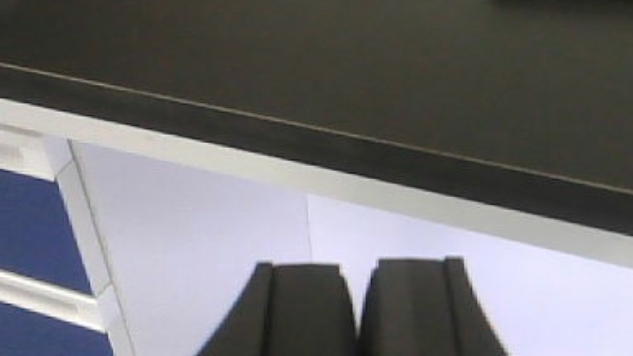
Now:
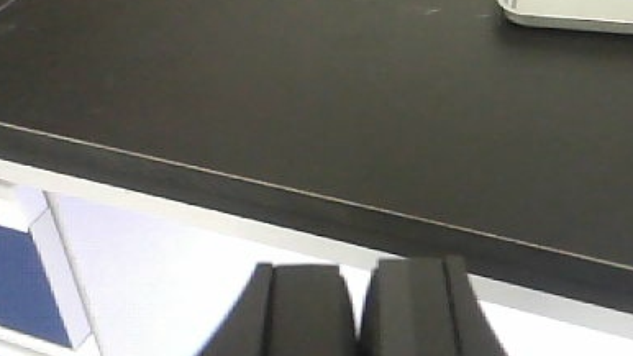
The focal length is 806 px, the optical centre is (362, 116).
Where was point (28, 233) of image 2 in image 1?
[55, 182]
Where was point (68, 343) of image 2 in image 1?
[89, 291]
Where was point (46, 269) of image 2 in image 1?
[70, 218]
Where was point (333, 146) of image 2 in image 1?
[339, 89]
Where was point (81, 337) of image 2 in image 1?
[101, 285]
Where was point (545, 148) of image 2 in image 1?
[530, 89]
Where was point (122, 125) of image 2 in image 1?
[146, 71]
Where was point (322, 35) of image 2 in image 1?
out of view
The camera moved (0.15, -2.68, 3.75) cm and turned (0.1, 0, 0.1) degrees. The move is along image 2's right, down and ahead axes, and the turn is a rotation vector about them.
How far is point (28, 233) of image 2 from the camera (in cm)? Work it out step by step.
Same point in image 1: (55, 182)
Lens distortion: small
With the camera's turn undone = (55, 182) rotated by (-0.1, 0, -0.1) degrees = (55, 184)
Shift in y = 184 - 233 = -49 px
Pixels from centre = 184 - 116 = 68 px
Depth = (focal length · move down - pixels from centre · move ahead) / shift = (806 · (-2.68) - 68 · 3.75) / (-49) = (-2160.08 - 255) / (-49) = -2415.08 / (-49) = 49.3 cm
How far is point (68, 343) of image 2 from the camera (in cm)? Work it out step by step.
Same point in image 1: (89, 291)
Lens distortion: small
With the camera's turn undone = (89, 291) rotated by (-0.1, 0, -0.1) degrees = (89, 293)
Shift in y = 293 - 343 = -50 px
Pixels from centre = 293 - 116 = 177 px
Depth = (focal length · move down - pixels from centre · move ahead) / shift = (806 · (-2.68) - 177 · 3.75) / (-50) = (-2160.08 - 663.75) / (-50) = -2823.83 / (-50) = 56.5 cm
